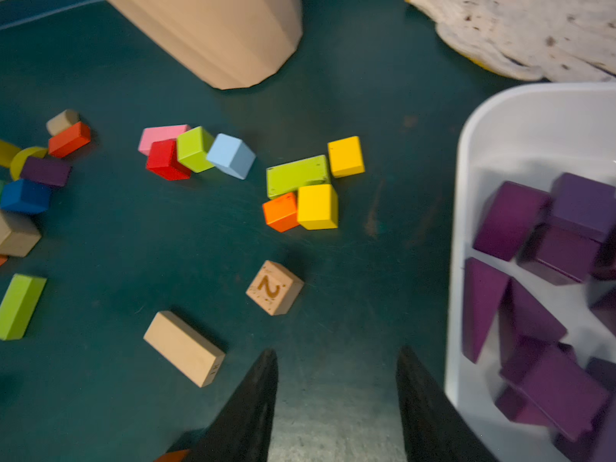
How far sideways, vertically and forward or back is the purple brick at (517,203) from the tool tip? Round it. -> The purple brick at (517,203) is 13 centimeters to the right, 2 centimeters up and 10 centimeters forward.
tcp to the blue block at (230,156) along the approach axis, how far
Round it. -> 19 centimeters.
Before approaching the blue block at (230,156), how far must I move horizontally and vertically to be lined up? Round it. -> Move 10 centimeters to the left and 2 centimeters up to align with the blue block at (230,156).
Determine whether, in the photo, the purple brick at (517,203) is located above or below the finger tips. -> In the photo, the purple brick at (517,203) is above the finger tips.
